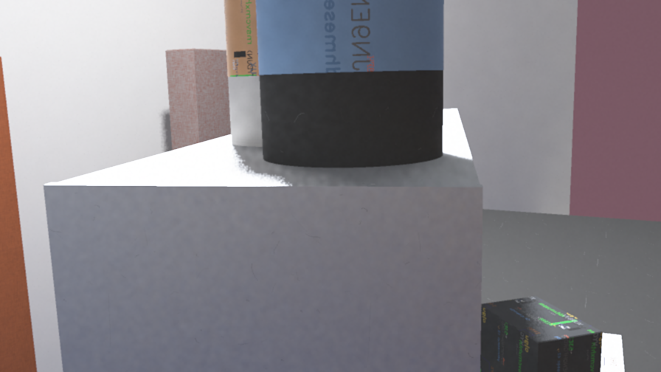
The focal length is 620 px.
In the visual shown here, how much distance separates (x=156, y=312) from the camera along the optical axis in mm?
239

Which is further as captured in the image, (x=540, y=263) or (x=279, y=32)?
(x=540, y=263)

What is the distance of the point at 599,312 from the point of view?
1042 mm

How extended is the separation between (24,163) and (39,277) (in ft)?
1.586

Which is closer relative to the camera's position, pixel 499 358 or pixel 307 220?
pixel 307 220

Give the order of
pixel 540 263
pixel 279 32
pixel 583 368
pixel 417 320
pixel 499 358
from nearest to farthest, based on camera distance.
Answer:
pixel 417 320, pixel 279 32, pixel 583 368, pixel 499 358, pixel 540 263

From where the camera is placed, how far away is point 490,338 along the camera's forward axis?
0.623 meters

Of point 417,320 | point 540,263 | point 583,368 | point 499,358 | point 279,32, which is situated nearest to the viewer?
point 417,320

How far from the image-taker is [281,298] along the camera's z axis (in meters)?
0.229

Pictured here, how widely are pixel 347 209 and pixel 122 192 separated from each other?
0.279 ft

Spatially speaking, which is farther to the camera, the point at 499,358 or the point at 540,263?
the point at 540,263

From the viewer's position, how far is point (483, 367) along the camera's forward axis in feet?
2.106

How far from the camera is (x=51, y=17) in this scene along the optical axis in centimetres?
252.8

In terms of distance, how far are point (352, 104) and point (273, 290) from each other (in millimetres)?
84

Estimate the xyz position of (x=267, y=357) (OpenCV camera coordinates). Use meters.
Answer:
(-0.024, 0.064, 0.234)

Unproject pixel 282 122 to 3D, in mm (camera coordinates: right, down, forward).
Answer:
(-21, -28, 275)

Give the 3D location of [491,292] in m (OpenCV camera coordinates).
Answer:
(0.297, 0.196, 1.150)

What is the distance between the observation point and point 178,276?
235mm

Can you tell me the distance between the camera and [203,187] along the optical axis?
227mm

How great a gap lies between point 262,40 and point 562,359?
16.75 inches

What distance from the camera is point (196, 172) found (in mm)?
264

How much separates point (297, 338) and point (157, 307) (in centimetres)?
5.5
